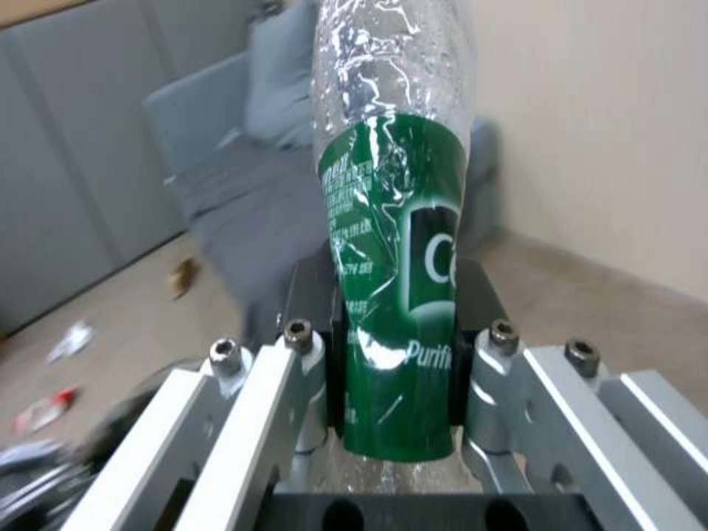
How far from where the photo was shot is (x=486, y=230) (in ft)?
3.680

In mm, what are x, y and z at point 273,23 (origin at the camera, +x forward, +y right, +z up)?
(1414, -320, 718)

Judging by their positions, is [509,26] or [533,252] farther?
[533,252]

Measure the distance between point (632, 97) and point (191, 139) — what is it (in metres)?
1.726

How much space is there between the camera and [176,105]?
1708 millimetres

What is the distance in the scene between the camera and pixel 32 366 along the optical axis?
1437mm

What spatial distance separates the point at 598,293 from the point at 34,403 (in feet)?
5.793

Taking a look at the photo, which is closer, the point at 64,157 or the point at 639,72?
the point at 639,72

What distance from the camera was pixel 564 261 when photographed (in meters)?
0.963

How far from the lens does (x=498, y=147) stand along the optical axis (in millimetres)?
1043

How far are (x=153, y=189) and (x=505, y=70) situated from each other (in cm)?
173.7

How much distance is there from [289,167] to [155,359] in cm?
66.7

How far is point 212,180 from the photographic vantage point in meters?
1.340

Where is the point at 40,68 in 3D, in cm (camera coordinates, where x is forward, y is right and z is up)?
(155.3, -136.2, 64.9)

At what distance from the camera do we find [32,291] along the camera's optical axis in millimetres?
1727

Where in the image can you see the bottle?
(395,280)

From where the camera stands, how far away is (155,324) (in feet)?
4.551

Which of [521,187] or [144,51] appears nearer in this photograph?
[521,187]
